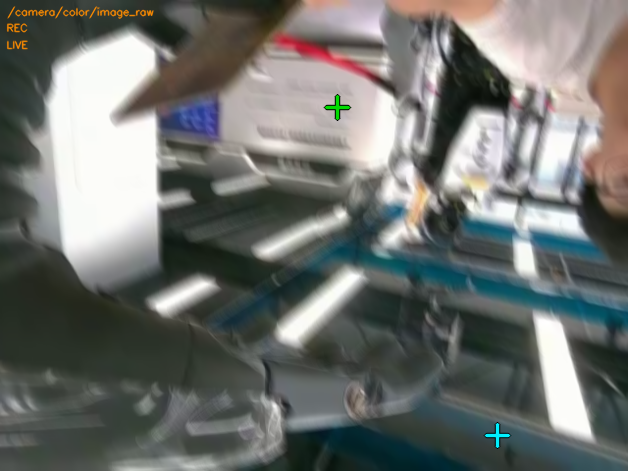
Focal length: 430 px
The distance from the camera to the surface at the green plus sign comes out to 24.1 ft.
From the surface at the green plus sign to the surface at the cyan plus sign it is 20.3 ft.
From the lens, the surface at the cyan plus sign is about 7.0 ft away.
